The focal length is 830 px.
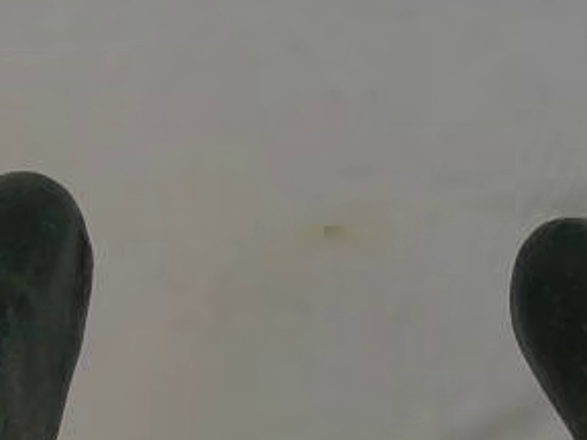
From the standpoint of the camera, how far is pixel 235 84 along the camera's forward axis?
0.816 ft

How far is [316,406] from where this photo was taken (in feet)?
1.151

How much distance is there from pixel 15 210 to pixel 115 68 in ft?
0.538

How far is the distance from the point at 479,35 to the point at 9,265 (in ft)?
0.592

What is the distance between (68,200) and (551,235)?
5.9cm

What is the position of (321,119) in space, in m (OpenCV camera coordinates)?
(0.008, -0.031, 0.255)

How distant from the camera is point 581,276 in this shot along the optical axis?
3.63 inches

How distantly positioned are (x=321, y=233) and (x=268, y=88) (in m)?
0.060

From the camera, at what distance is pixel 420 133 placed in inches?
10.05

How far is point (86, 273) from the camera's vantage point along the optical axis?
0.104m

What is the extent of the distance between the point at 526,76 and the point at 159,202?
0.126m

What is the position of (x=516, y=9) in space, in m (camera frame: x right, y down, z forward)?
(0.060, -0.057, 0.225)

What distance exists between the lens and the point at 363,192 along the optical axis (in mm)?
273

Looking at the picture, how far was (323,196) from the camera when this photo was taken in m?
0.276

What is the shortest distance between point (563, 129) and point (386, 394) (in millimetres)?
140

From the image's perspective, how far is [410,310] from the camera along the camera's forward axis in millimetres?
307

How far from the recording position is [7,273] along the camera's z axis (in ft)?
0.254

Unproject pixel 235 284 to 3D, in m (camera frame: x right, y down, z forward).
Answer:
(-0.022, 0.024, 0.307)
